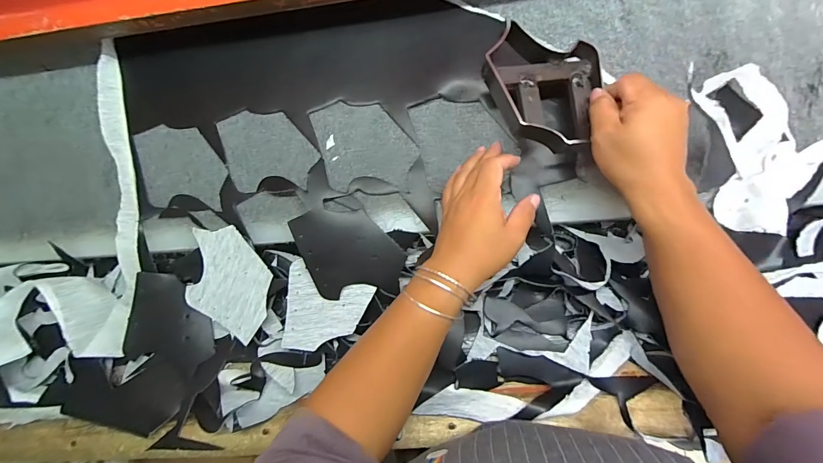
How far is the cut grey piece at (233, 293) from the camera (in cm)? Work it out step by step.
Opposite edges: (233, 225), (233, 336)
True size: about 13.4 cm
Size in pixels = 336 - 225 = 111 px
Focal length: about 360 px
Depth = focal length * true size / size in pixels = 360 * 13.4 / 111 = 43.5 cm
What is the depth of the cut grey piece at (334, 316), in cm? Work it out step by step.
Opposite edges: (287, 291), (376, 290)
True size: about 10.2 cm
Size in pixels = sqrt((376 - 287)^2 + (291 - 290)^2) = 89 px
Depth = focal length * true size / size in pixels = 360 * 10.2 / 89 = 41.3 cm
